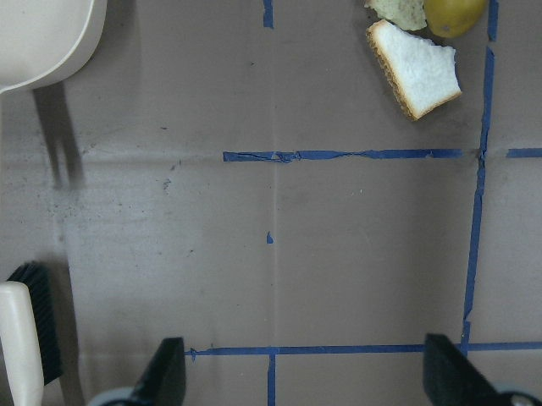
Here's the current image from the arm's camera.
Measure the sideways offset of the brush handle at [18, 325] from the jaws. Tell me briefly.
Best guess: 28.6 cm left.
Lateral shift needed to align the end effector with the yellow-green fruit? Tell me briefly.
Maybe 15.4 cm right.
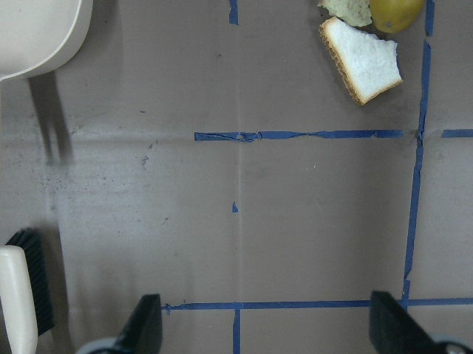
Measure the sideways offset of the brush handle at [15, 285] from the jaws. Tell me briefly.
Best guess: 28.5 cm left.
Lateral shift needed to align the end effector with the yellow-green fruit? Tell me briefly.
Maybe 15.4 cm right.
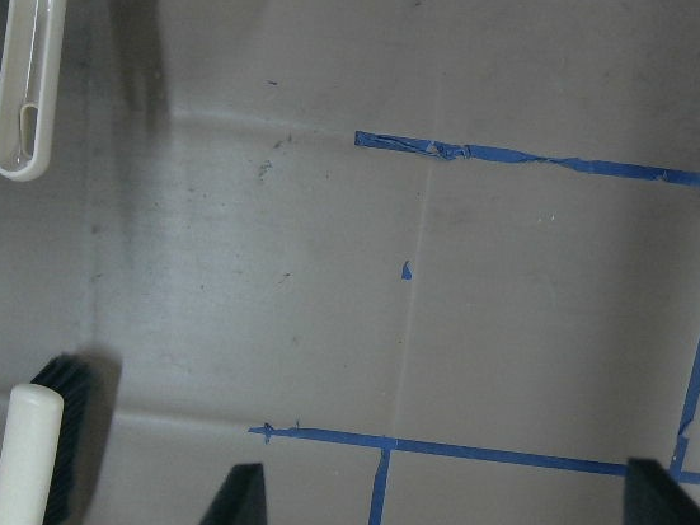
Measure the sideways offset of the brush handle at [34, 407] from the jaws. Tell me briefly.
Best guess: 27.3 cm left.
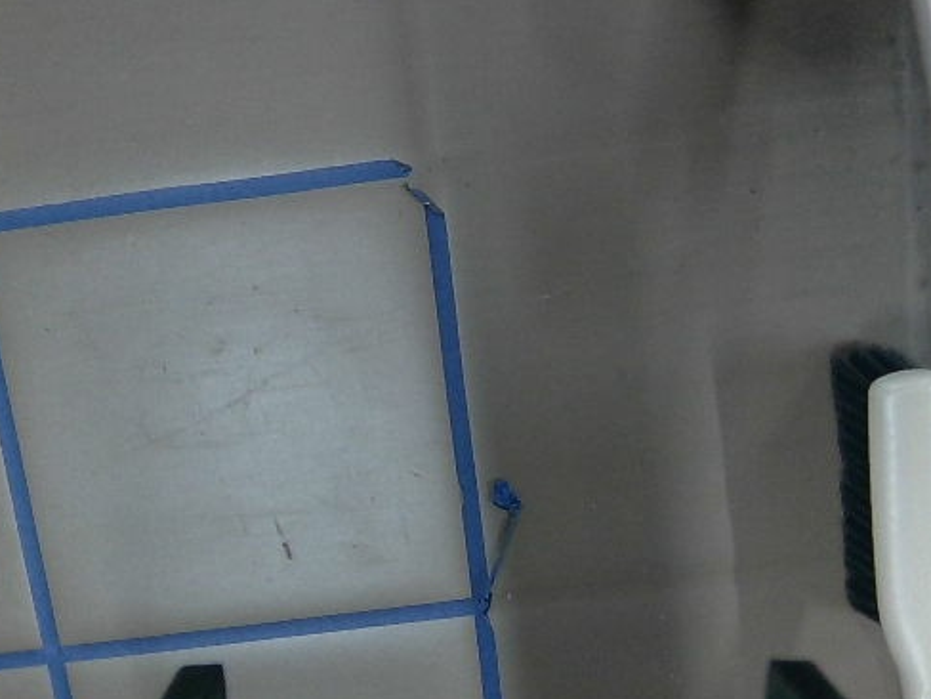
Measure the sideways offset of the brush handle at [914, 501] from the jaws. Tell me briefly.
Best guess: 21.3 cm right.
